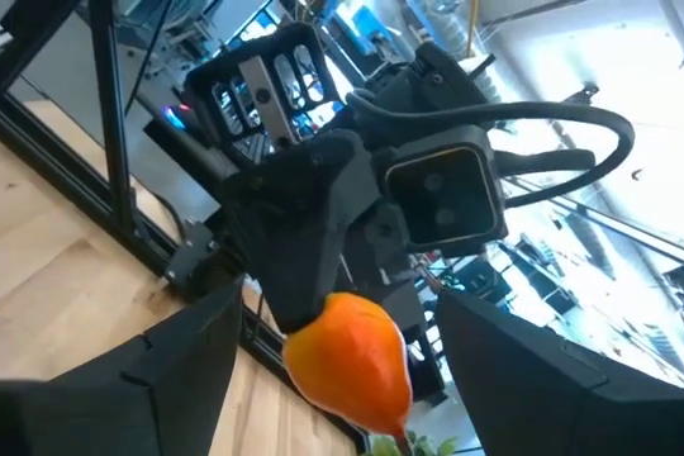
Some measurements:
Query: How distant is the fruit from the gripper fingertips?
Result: 1.6cm
